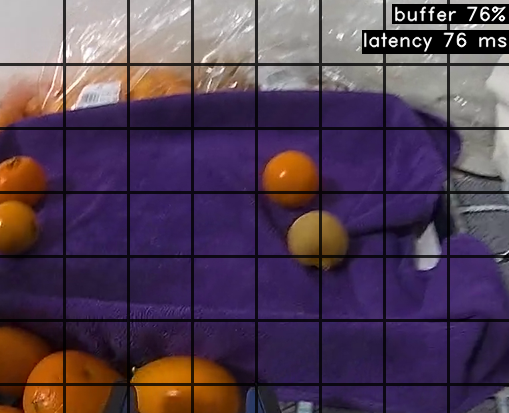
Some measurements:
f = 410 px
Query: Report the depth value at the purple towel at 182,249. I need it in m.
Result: 0.216 metres
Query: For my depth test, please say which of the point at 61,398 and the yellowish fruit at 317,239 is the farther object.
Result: the yellowish fruit at 317,239
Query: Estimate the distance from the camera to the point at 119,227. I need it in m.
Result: 0.237 metres
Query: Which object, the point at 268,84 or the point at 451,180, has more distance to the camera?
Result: the point at 268,84
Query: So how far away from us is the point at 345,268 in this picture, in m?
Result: 0.193 metres
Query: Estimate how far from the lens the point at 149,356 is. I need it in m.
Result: 0.147 metres
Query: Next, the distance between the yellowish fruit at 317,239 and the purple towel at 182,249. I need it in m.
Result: 0.074 metres
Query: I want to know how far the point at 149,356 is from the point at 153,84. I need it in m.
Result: 0.292 metres
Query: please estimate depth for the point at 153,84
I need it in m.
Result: 0.374 metres
